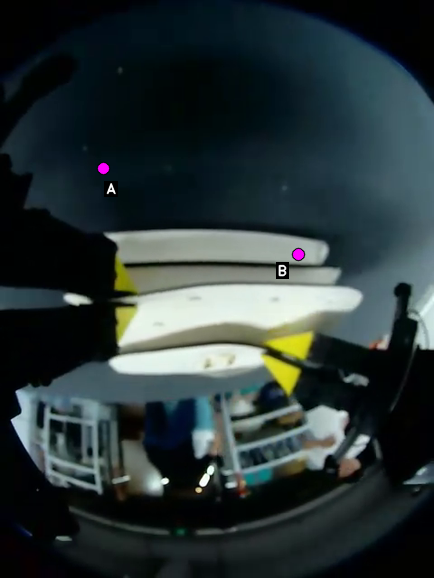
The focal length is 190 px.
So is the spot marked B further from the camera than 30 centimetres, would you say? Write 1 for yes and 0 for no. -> 0
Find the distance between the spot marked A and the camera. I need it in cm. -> About 8.2 centimetres.
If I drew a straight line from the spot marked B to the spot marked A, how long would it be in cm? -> About 15.8 centimetres.
